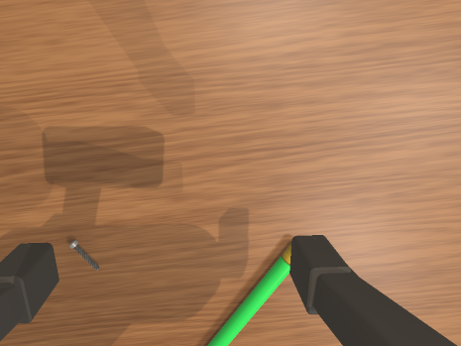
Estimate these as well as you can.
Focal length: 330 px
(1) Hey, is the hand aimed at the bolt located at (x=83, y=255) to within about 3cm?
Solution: No
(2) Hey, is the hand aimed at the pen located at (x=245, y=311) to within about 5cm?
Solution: No
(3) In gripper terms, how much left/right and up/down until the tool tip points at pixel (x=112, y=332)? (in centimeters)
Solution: 4.4cm to the left, then 8.9cm down
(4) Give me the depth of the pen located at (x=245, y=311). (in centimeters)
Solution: Roughly 18.4cm
